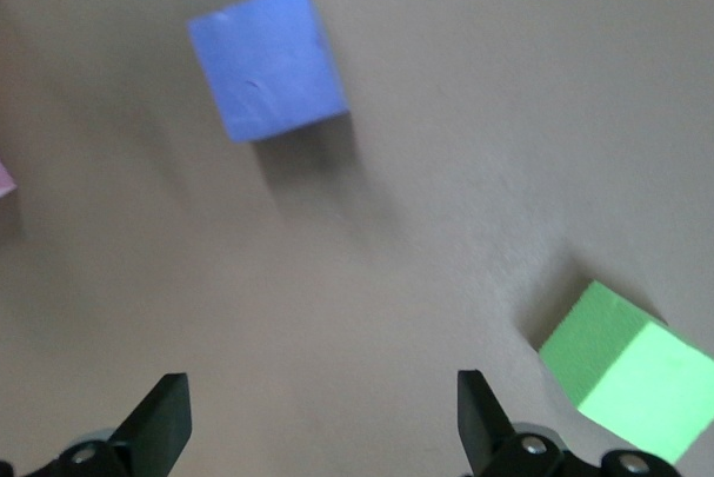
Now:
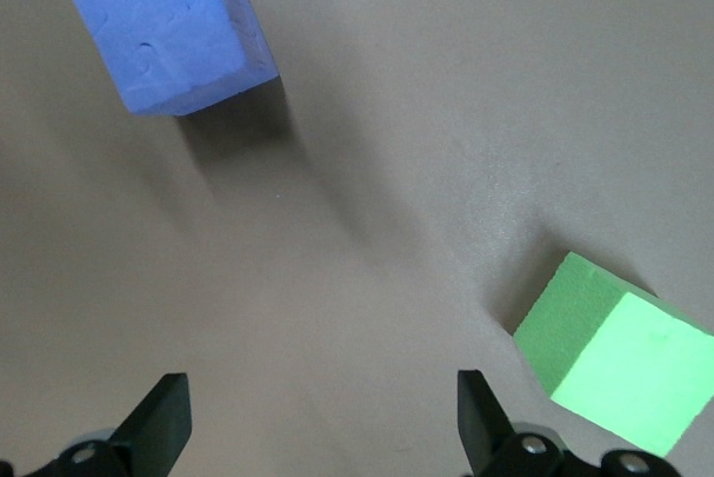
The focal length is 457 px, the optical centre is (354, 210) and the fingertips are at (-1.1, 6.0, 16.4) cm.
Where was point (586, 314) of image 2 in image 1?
[610, 338]
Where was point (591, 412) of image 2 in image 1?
[611, 424]
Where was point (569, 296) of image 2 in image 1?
[594, 321]
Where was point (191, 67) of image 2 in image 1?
[289, 106]
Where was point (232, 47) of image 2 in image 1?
[326, 91]
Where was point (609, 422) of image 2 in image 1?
[627, 433]
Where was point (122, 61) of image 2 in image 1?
[230, 97]
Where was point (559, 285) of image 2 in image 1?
[584, 310]
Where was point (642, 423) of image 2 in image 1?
[655, 435]
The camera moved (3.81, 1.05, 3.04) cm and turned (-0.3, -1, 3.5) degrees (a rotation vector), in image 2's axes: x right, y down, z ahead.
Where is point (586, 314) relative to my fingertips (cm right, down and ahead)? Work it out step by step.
Same point in image 1: (610, 338)
Lens distortion: small
Without the rotation = (610, 338) rotated by (0.3, 1, -3.5) degrees = (628, 320)
Shift in x = 628 − 586 = 42 px
Pixels from centre = 628 − 354 = 274 px
Depth = (focal length × move right − pixels from centre × move ahead) / shift = (457 × 3.81 − 274 × 3.04) / 42 = (1741.17 − 832.96) / 42 = 908.21 / 42 = 21.6 cm
Right of the camera ≈ 11.1 cm
Down from the camera ≈ 5.0 cm
From the fingertips = (right, down, depth) − fingertips = (11.1, 5.0, 21.6) − (-1.1, 6.0, 16.4) = (12.2, -1.0, 5.2) cm
Between the fingers? no
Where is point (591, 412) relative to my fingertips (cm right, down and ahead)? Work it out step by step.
Same point in image 1: (611, 424)
Lens distortion: small
Without the rotation = (611, 424) rotated by (0.3, 1, -3.5) degrees = (634, 407)
Shift in x = 634 − 591 = 43 px
Pixels from centre = 634 − 354 = 280 px
Depth = (focal length × move right − pixels from centre × move ahead) / shift = (457 × 3.81 − 280 × 3.04) / 43 = (1741.17 − 851.2) / 43 = 889.97 / 43 = 20.7 cm
Right of the camera ≈ 10.9 cm
Down from the camera ≈ 9.3 cm
From the fingertips = (right, down, depth) − fingertips = (10.9, 9.3, 20.7) − (-1.1, 6.0, 16.4) = (12.0, 3.3, 4.3) cm
Between the fingers? no
